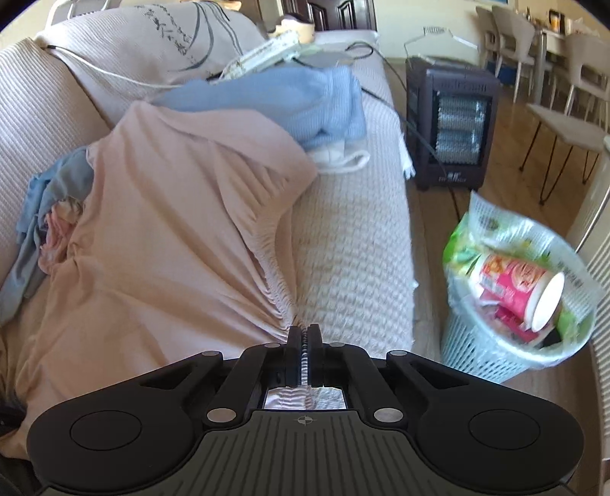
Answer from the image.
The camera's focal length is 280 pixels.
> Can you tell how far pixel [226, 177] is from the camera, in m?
around 0.238 meters
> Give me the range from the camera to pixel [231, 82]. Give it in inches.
around 12.3 inches
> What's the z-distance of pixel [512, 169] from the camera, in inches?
around 35.7 inches
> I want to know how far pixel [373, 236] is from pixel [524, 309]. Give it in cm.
around 22.2 centimeters
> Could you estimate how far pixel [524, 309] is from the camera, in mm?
around 268 millimeters
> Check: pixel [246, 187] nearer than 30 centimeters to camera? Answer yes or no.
yes
